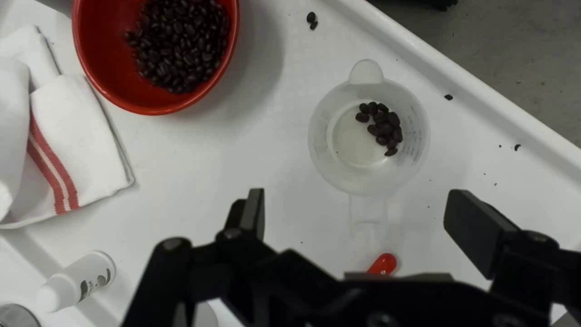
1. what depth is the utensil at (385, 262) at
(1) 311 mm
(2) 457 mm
(1) 311 mm
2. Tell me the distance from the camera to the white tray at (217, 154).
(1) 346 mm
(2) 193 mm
(1) 346 mm
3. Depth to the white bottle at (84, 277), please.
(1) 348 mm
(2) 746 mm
(1) 348 mm
